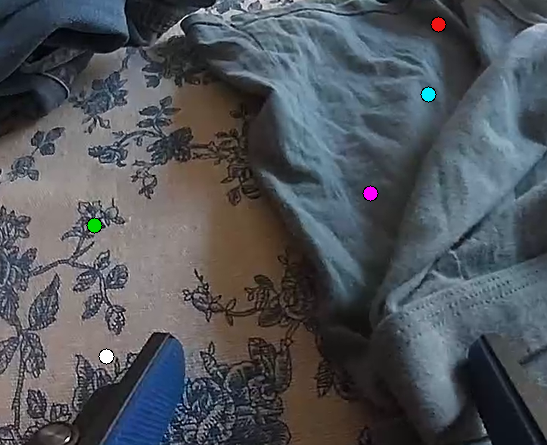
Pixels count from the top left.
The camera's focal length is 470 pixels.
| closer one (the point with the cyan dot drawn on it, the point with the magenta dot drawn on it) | point with the magenta dot drawn on it |
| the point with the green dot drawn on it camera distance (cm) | 15.4 |
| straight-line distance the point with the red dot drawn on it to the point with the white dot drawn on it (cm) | 25.0 |
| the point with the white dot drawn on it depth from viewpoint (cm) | 12.3 |
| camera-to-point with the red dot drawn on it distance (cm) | 25.2 |
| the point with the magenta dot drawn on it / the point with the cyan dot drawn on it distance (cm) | 7.7 |
